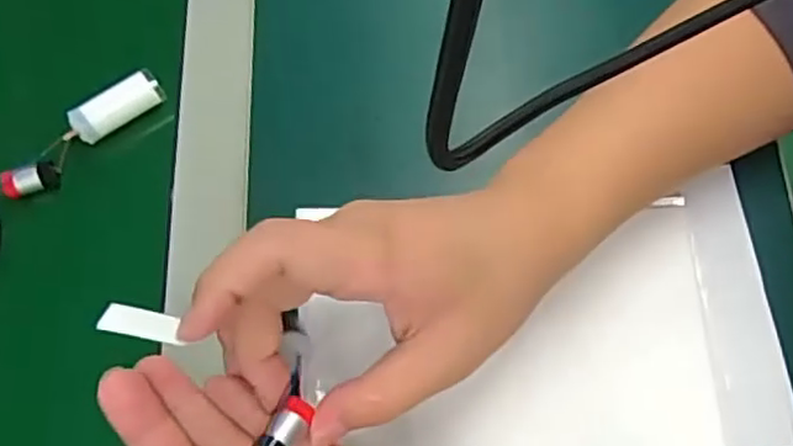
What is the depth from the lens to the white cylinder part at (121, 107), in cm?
41.8
